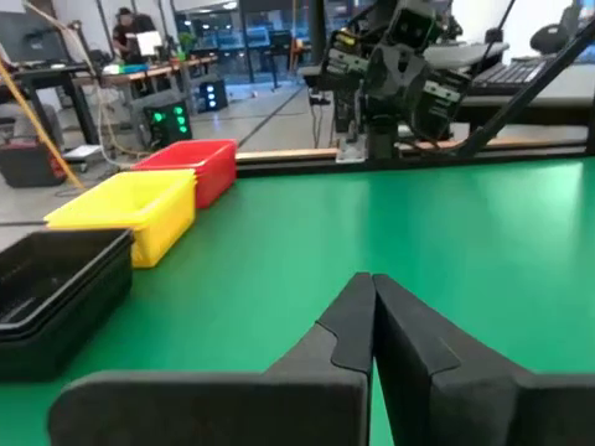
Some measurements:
Input: What's the z-distance of the spot at pixel (273, 154) from the camera in mm?
Output: approximately 804 mm
Input: i need the depth for the spot at pixel (226, 29)
Report lengths in mm.
Output: approximately 4821 mm
Input: What's the spatial distance between the spot at pixel (435, 201) and the spot at pixel (63, 53) in mm?
Output: approximately 4318 mm
Input: Please report how much more distance separates the camera from the spot at pixel (435, 201) than from the spot at pixel (44, 408). Report lengths in mm.
Output: approximately 249 mm
Input: What's the camera's distance to the spot at pixel (63, 53) in mm?
Output: approximately 3853 mm
Input: Not the pixel distance, the real one: how far is the spot at pixel (117, 39) from the spot at pixel (44, 408) in mm?
Output: approximately 4826 mm
